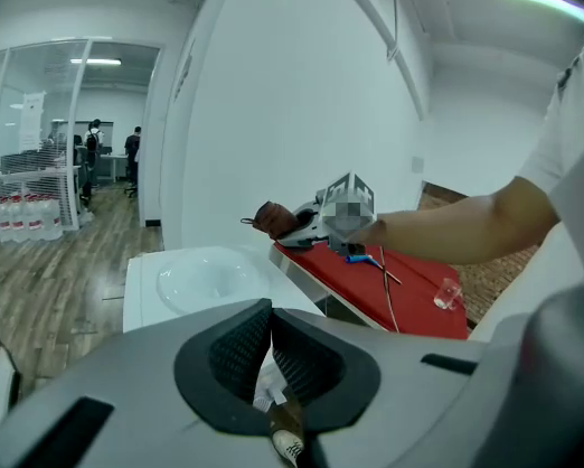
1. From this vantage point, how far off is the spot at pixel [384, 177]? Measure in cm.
126.8 cm
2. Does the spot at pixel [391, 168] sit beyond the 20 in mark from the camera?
yes
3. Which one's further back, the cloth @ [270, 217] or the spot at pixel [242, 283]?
the cloth @ [270, 217]
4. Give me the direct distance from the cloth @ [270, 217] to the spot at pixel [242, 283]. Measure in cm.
13.6 cm
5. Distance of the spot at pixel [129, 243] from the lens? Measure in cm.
137.6 cm
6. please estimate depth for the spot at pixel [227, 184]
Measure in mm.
478 mm
